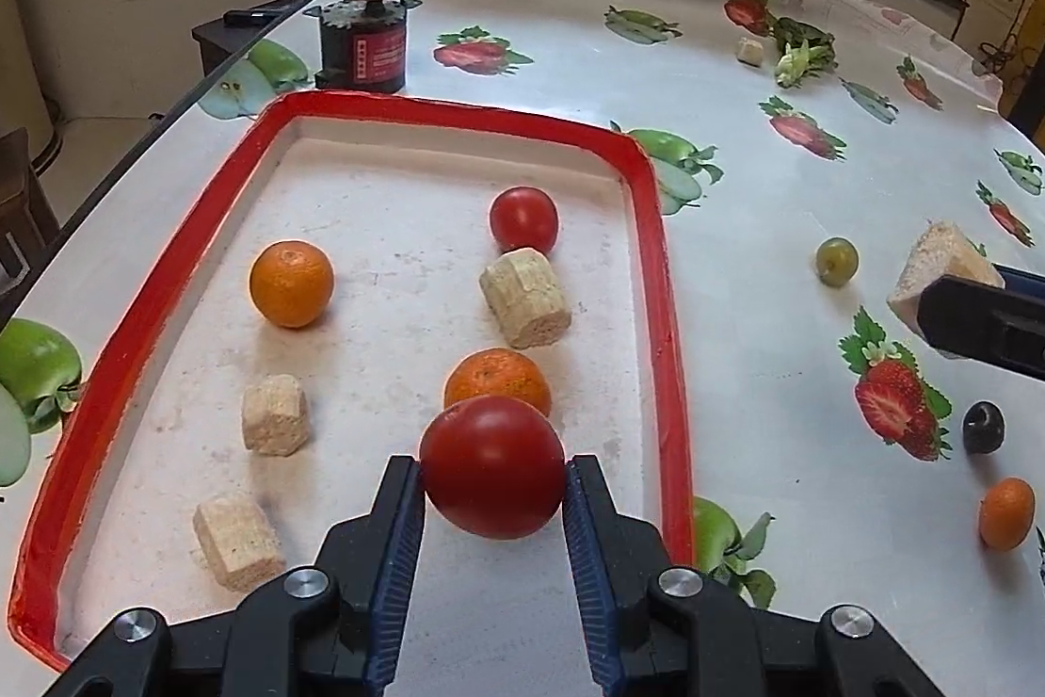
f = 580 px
Does a 6.2 cm opening suffice to grasp the red tomato at pixel (x=490, y=455) across its width? (yes/no)

Yes.

Does a 1 cm opening suffice to grasp the beige chunk at pixel (x=522, y=289) across its width? (yes/no)

No.

How far into the scene is the red-rimmed white tray, counting from the camera? Give it in cm. Tell me briefly.

Looks like 29.5 cm.

Quick check: how far is the red-rimmed white tray at pixel (x=391, y=183) from the red tomato at pixel (x=490, y=455)? Give it in cm. Tell me briefly.

Close to 21.4 cm.

Which has the lower depth value, the beige chunk at pixel (x=522, y=289) or the red tomato at pixel (x=490, y=455)? Answer in a sentence.

Pretty sure it's the red tomato.

